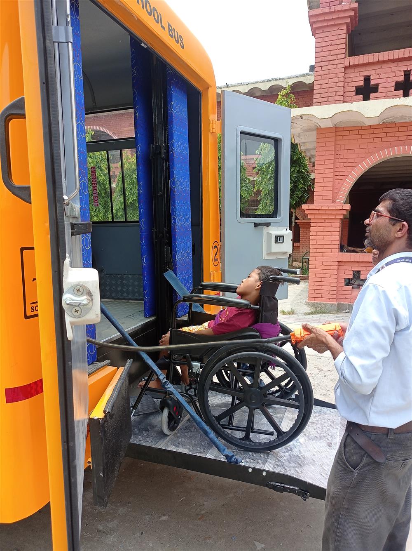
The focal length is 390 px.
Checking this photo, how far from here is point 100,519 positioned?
2.37 m

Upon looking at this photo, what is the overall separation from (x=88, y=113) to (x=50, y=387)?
4.28 metres

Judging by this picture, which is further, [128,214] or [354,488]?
[128,214]

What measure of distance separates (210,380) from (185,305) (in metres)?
1.29

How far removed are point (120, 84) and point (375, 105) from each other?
4.35m

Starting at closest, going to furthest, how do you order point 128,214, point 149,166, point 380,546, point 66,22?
1. point 66,22
2. point 380,546
3. point 149,166
4. point 128,214

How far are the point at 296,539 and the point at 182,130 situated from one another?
303cm

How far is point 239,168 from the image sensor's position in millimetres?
3379

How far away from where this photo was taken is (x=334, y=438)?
2361 mm

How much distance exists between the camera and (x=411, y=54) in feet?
21.4

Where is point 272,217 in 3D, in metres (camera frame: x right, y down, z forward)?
(0.64, -0.56, 3.71)

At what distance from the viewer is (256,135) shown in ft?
11.5

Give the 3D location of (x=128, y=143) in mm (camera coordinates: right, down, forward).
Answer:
(-849, -1446, 4242)

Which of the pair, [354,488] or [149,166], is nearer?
[354,488]

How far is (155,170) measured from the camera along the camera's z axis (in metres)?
3.28

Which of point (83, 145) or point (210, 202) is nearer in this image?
point (83, 145)

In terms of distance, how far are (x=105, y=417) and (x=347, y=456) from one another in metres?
1.00

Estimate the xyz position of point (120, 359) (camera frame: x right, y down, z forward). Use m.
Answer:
(-0.59, 0.58, 2.68)

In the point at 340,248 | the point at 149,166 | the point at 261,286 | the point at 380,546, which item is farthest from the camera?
the point at 340,248

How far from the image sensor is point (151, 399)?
285 cm

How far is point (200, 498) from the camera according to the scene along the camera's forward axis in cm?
256

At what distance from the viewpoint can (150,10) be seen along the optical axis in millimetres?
2363

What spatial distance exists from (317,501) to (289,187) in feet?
8.68
